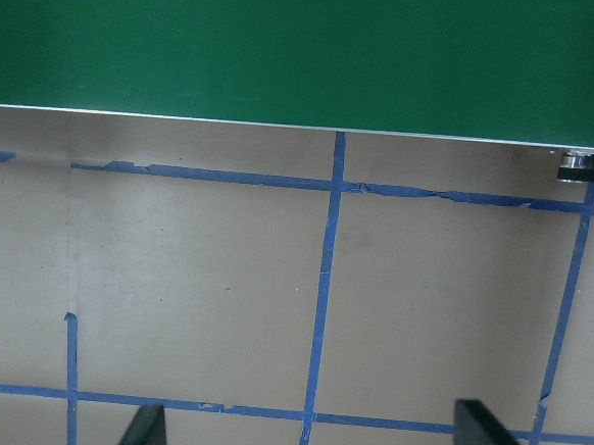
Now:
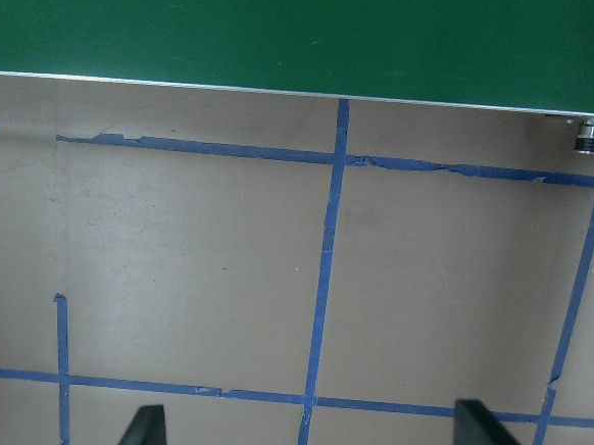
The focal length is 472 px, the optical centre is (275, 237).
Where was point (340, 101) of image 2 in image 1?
[337, 133]
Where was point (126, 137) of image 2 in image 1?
[136, 165]
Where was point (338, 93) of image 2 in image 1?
[335, 127]
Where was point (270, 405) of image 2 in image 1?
[271, 421]
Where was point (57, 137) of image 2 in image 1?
[72, 164]
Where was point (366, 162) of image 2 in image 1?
[362, 189]
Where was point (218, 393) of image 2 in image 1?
[221, 409]
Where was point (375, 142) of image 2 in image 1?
[370, 170]
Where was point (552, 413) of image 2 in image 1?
[543, 430]
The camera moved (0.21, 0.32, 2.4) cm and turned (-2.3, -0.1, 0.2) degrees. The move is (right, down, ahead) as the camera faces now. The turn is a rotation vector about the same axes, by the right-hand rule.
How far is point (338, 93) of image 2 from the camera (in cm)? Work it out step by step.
Match in image 1: (335, 127)
Lens distortion: small
With the camera's turn undone = (335, 127) rotated by (2.3, 0.1, -0.2) degrees = (336, 107)
Shift in y = 107 - 93 = 14 px
Pixels from centre = 107 - 237 = -130 px
Depth = (focal length · move down - pixels from centre · move ahead) / shift = (472 · 0.32 - (-130) · 2.4) / 14 = (151.04 - (-312)) / 14 = 463.04 / 14 = 33.1 cm
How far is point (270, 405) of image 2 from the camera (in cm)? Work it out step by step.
Match in image 1: (271, 421)
Lens distortion: small
With the camera's turn undone = (271, 421) rotated by (2.3, 0.1, -0.2) degrees = (272, 400)
Shift in y = 400 - 405 = -5 px, too small to triangulate
Estimated depth ≈ 47.4 cm
